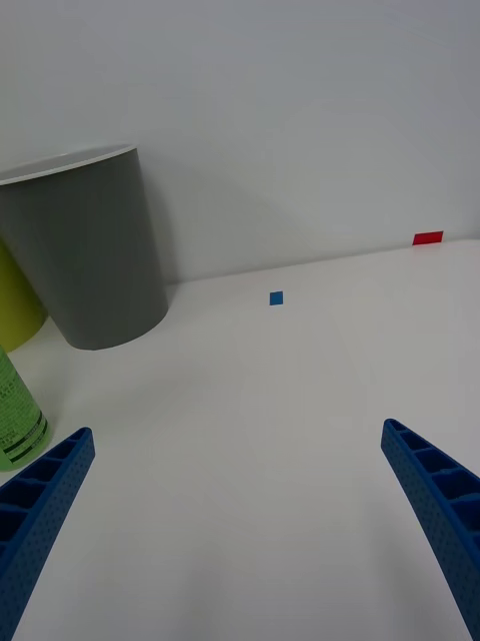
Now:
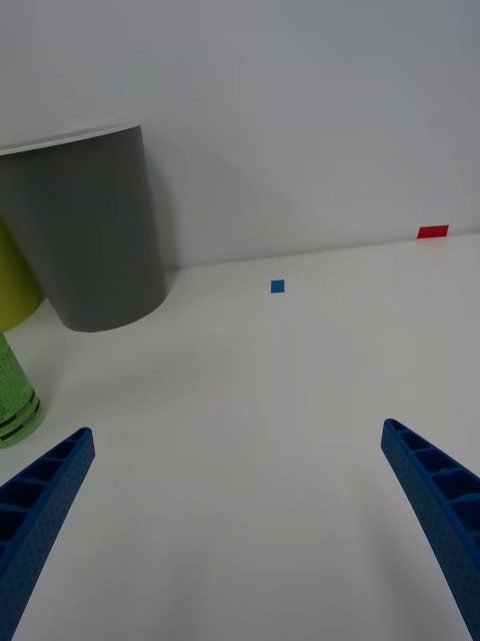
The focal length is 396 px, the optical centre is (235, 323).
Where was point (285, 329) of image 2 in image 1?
[284, 341]
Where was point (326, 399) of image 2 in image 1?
[326, 411]
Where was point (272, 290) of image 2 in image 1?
[271, 303]
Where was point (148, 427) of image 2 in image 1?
[153, 444]
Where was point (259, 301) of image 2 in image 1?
[258, 314]
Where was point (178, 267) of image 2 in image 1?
[178, 281]
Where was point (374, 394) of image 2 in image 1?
[373, 405]
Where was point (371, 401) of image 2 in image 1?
[370, 412]
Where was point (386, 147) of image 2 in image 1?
[378, 158]
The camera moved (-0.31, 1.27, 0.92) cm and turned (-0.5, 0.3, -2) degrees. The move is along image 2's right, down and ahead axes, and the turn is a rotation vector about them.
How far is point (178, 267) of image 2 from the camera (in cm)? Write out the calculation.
Same point in image 1: (178, 281)
Lens distortion: small
Without the rotation = (178, 281) rotated by (0.5, -0.3, 2) degrees = (177, 275)
Shift in y = 275 - 267 = 8 px, too small to triangulate
Depth: about 66.2 cm
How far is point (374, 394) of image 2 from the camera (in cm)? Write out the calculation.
Same point in image 1: (373, 405)
Lens distortion: small
Without the rotation = (373, 405) rotated by (0.5, -0.3, 2) degrees = (368, 406)
Shift in y = 406 - 394 = 12 px
Pixels from centre = 406 - 323 = 83 px
Depth = (focal length * move down - pixels from centre * move ahead) / shift = (396 * 1.27 - 83 * 0.92) / 12 = (502.92 - 76.36) / 12 = 426.56 / 12 = 35.5 cm
